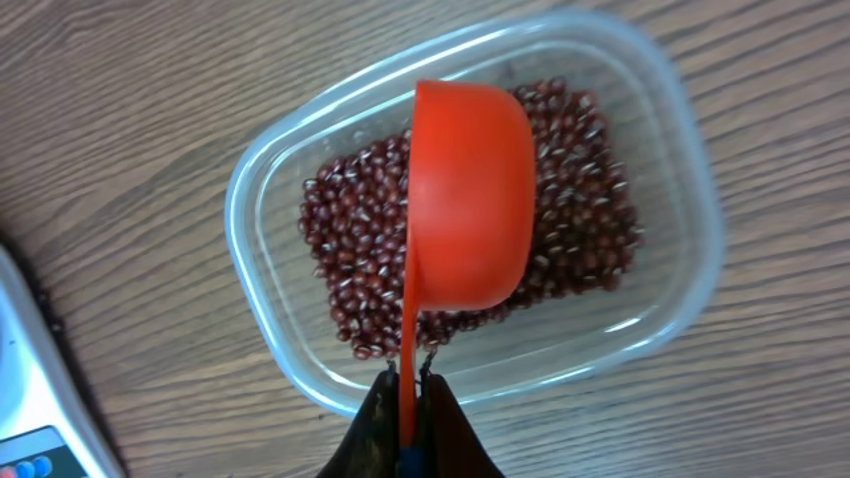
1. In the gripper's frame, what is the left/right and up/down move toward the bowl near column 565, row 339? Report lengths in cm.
Aligning the claw with the bowl near column 565, row 339 in the tool frame takes 7.2 centimeters right and 6.7 centimeters down.
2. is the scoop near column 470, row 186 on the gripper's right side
yes
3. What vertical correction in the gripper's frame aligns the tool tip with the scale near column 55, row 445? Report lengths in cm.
The up/down offset of the scale near column 55, row 445 from the tool axis, in gripper coordinates, is 15.0 centimeters down.
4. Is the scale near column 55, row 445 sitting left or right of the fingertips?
Should be left.
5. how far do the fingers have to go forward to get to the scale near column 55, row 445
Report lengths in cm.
10.9 centimeters or so.
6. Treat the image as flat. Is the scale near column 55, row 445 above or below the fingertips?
The scale near column 55, row 445 appears below the fingertips in the image.
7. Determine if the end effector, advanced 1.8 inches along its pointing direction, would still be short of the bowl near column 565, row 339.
yes
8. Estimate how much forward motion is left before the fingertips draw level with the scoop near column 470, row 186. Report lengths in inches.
0.6 inches forward.
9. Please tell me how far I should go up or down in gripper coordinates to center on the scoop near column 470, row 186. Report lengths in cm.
The up/down offset of the scoop near column 470, row 186 from the tool axis, in the end effector's frame, is 4.3 centimeters up.
